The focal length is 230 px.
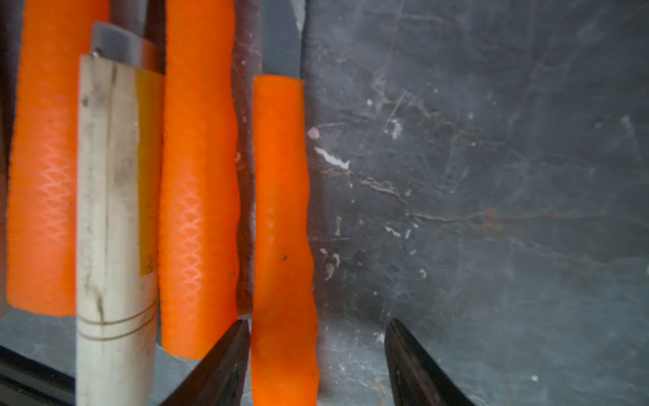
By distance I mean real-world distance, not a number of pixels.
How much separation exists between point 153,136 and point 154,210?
22 millimetres

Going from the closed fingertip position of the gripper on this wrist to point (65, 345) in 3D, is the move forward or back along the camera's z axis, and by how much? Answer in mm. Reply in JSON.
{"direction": "forward", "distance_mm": 32}

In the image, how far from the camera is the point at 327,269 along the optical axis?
0.10 meters

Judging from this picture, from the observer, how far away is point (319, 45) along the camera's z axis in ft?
0.23

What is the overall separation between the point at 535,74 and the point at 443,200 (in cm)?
4.3

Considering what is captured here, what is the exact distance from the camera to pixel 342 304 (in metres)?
0.10

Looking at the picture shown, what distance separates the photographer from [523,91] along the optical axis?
7.0 centimetres

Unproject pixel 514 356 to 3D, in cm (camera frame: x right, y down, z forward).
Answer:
(8.6, 6.2, 9.9)

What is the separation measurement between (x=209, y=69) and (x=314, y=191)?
0.158 feet

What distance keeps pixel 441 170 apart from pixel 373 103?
0.03m

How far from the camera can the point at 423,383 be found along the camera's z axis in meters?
0.06

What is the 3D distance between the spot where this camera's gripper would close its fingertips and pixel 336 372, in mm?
34

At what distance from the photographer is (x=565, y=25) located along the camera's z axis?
64 mm

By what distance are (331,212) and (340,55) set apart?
5.0 centimetres

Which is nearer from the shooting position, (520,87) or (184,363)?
(520,87)

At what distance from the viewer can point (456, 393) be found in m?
0.06

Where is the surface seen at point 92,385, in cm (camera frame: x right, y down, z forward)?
(-8.1, 6.1, 8.1)

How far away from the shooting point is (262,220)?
78mm

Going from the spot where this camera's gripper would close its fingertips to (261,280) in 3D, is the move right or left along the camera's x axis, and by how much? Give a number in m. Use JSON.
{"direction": "left", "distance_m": 0.021}

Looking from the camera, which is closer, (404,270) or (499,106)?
(499,106)

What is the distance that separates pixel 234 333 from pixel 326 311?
0.04m

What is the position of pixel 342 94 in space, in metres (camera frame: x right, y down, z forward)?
(0.008, -0.033, 0.075)

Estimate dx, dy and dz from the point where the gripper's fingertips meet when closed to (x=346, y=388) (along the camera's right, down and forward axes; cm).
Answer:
(1.3, 3.7, 2.0)

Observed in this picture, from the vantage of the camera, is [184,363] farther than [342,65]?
Yes

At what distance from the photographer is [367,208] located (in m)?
0.09
